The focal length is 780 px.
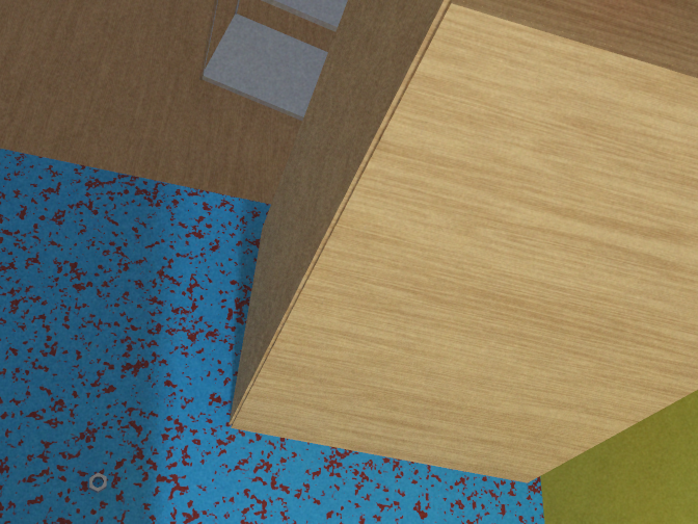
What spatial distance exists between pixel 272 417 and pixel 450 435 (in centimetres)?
18.4

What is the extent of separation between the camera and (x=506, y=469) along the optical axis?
2.893 ft

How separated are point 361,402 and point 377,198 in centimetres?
32.6

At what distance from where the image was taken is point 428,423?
0.79 metres

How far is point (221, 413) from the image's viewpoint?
84.9 centimetres

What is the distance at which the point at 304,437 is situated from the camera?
0.85 meters

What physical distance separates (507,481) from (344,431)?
22.0 cm

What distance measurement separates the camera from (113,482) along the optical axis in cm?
77.9

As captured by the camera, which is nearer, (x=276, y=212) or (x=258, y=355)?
(x=258, y=355)

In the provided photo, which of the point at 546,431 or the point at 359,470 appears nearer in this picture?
the point at 546,431

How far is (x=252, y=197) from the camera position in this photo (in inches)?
74.18

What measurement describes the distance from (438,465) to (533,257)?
437 mm

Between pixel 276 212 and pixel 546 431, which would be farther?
pixel 276 212

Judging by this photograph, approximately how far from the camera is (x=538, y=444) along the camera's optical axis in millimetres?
808

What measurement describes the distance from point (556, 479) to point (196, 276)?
0.63 metres

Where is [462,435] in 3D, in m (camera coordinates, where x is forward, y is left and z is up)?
(0.804, -0.117, -0.178)

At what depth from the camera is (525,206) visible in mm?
475

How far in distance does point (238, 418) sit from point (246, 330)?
11.2 cm

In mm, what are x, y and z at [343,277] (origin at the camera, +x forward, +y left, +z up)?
(561, 4, -11)

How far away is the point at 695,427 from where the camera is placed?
0.90 metres

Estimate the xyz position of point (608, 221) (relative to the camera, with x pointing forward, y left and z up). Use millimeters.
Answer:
(482, -159, 25)
